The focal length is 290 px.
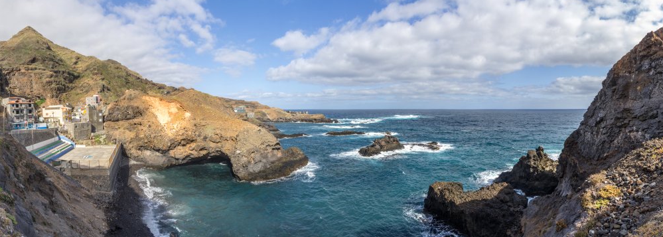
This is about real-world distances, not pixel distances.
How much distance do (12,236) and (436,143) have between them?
200 ft

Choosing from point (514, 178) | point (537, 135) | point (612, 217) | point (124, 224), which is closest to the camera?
point (612, 217)

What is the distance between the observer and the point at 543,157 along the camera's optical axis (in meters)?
31.2

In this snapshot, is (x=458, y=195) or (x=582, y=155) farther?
(x=458, y=195)

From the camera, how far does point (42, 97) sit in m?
69.2

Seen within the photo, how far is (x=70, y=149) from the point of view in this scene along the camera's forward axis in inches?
1533

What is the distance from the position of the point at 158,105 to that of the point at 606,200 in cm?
4876

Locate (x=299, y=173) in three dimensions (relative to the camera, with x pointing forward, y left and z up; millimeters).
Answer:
(39116, 4256, -7388)

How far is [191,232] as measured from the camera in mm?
22630

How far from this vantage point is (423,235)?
22192 millimetres

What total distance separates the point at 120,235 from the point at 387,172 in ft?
95.7

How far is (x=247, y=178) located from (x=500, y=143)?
173 feet

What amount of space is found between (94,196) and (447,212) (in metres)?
30.0

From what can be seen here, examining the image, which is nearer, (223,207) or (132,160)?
(223,207)

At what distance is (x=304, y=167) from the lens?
138ft

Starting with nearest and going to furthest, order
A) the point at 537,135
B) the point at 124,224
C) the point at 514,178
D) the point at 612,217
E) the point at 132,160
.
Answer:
the point at 612,217, the point at 124,224, the point at 514,178, the point at 132,160, the point at 537,135

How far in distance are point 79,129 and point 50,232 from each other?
39173 millimetres

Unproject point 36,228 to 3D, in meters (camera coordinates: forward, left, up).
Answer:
(13.03, 13.08, -4.86)

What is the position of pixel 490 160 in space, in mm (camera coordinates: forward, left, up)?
(45152, -24805, -6603)

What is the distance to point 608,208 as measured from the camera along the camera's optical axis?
33.4ft

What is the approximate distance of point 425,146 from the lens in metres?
58.0

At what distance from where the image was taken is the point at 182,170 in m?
39.8

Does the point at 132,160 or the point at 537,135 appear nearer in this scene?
the point at 132,160
